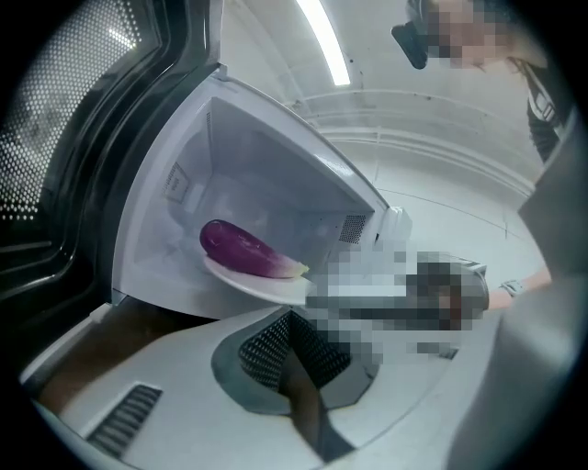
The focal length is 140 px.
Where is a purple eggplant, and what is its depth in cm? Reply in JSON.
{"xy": [227, 243], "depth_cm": 13.9}
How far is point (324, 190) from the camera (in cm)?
23.3
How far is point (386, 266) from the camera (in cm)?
21.1
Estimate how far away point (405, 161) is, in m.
1.783
